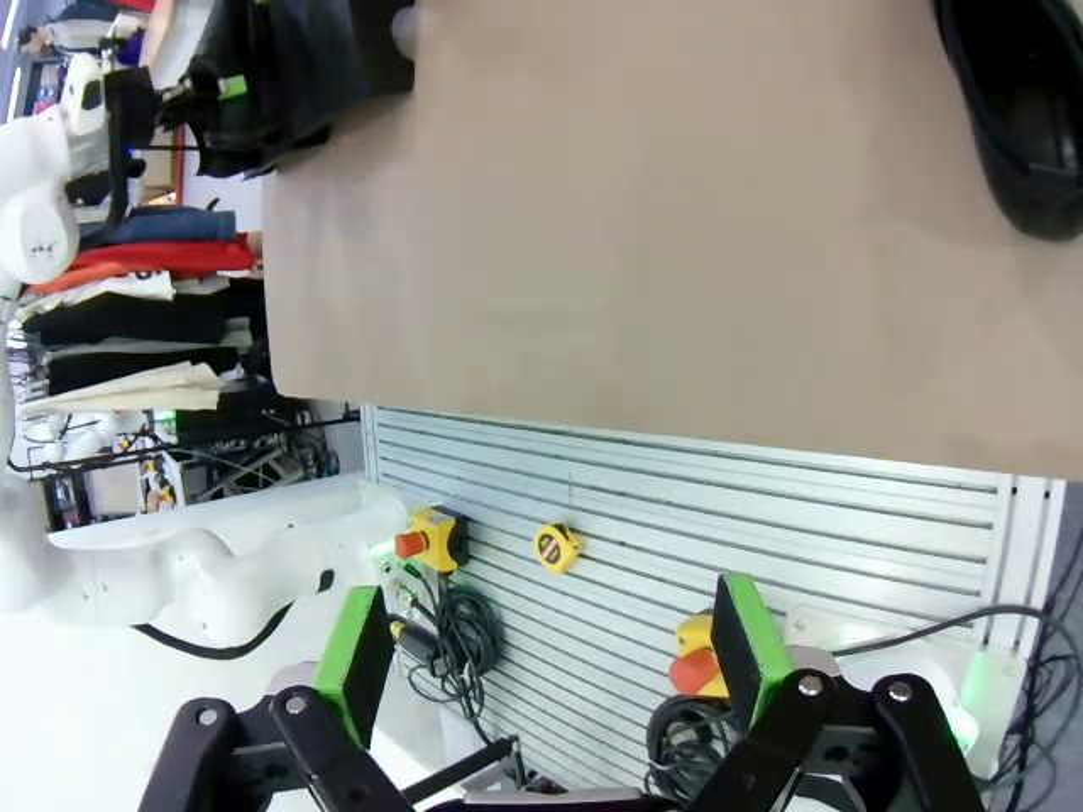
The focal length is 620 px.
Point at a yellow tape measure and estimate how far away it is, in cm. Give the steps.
Location: (554, 542)
Endpoints: (538, 530), (571, 562)
Apparent span = √((571 - 538)² + (562 - 530)²) = 46 px
Actual span ≈ 5.9 cm
Distance from the camera = focal length × actual span / apparent span = 620 × 5.9 / 46 = 79.5 cm
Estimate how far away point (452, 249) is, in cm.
61.8
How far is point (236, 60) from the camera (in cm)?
58.2
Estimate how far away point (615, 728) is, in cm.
75.0
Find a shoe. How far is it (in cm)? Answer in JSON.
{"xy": [1012, 49], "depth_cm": 19.7}
